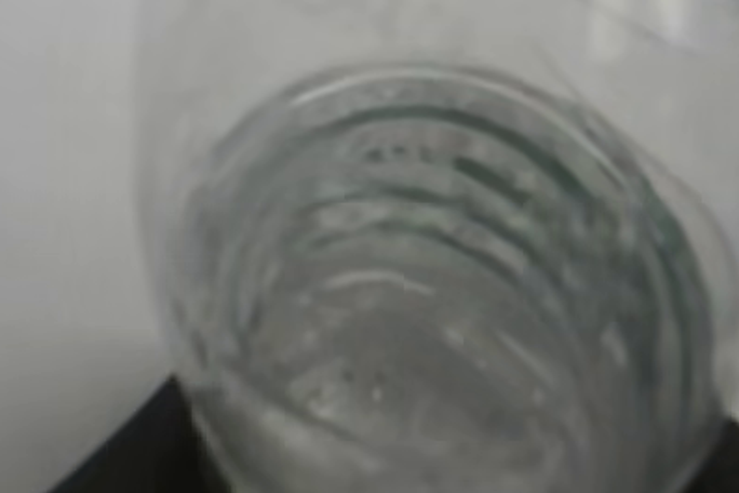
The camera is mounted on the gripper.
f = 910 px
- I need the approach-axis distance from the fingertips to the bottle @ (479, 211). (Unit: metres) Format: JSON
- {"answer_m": 0.081}
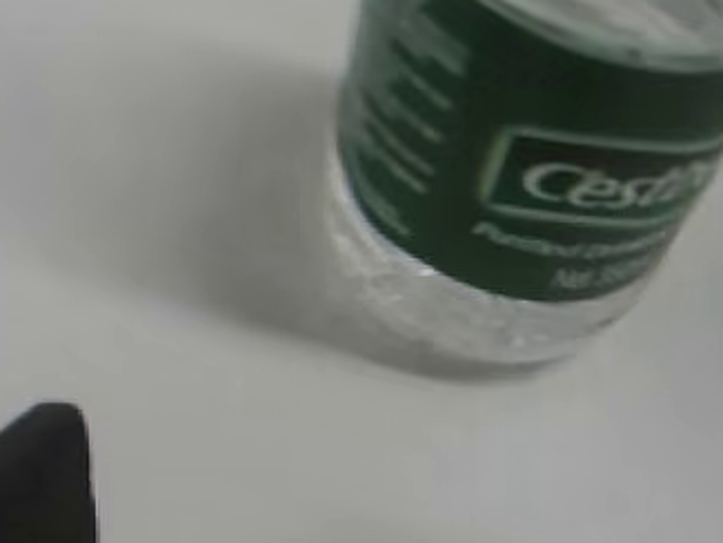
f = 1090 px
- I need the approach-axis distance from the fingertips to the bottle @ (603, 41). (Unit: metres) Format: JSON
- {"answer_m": 0.013}
